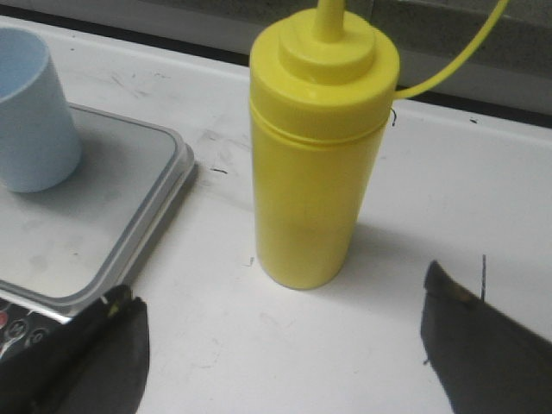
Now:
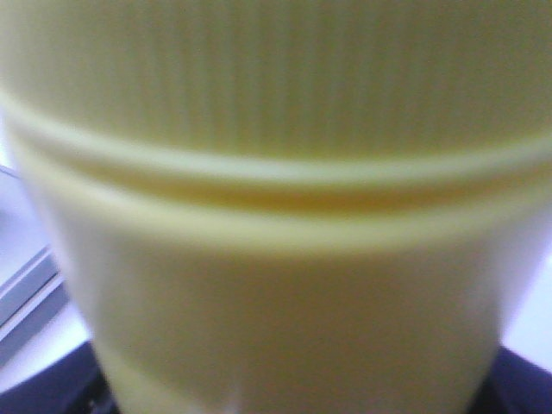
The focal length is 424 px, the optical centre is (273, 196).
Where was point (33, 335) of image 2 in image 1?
[167, 229]
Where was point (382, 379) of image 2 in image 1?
on the gripper
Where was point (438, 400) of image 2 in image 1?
on the gripper
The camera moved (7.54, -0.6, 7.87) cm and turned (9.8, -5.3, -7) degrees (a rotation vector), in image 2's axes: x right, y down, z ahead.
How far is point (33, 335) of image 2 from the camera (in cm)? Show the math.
In image 1: (167, 229)
Lens distortion: small
With the camera's turn undone = (167, 229) rotated by (-9.8, 5.3, 7) degrees = (198, 291)
Shift in x = 198 − 33 = 165 px
Pixels from centre = 198 − 273 = -75 px
Depth = (focal length × move right − pixels from centre × move ahead) / shift = (424 × 7.54 − (-75) × 7.87) / 165 = (3196.96 − (-590.25)) / 165 = 3787.21 / 165 = 23.0 cm
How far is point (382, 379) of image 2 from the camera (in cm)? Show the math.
In image 1: it moves with the camera, so can't triangulate
Depth by eye ≈ 6.6 cm
